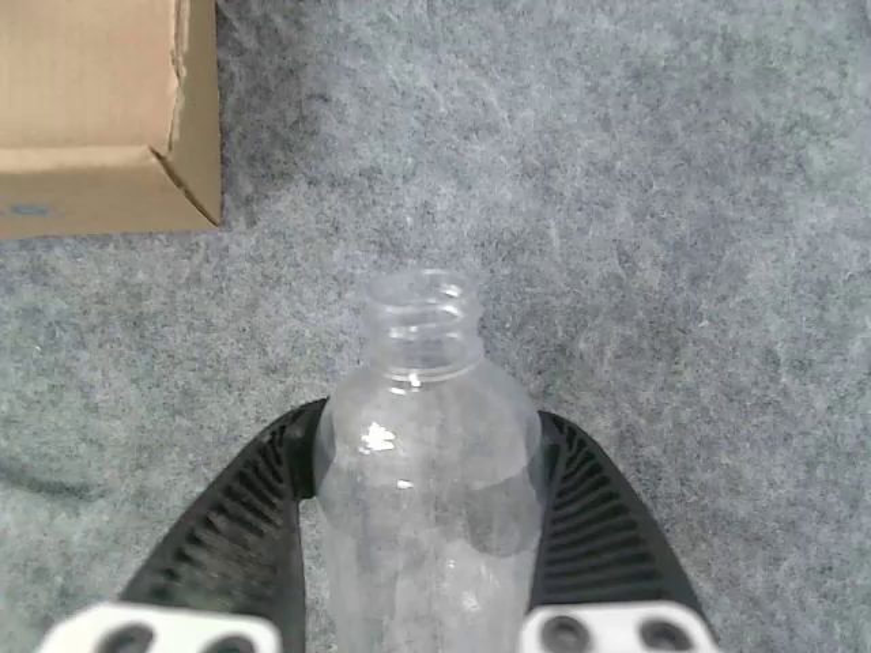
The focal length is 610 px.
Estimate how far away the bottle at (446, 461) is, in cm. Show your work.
True size ≈ 4.5 cm
Endpoints: (315, 461), (542, 461)
Size in the image = 542 − 315 = 227 px
Depth = focal length × true size ÷ size in the image = 610 × 4.5 ÷ 227 = 12.1 cm
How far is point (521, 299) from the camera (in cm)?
19.8
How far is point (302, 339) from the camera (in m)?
0.19
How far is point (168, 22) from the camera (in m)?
0.20
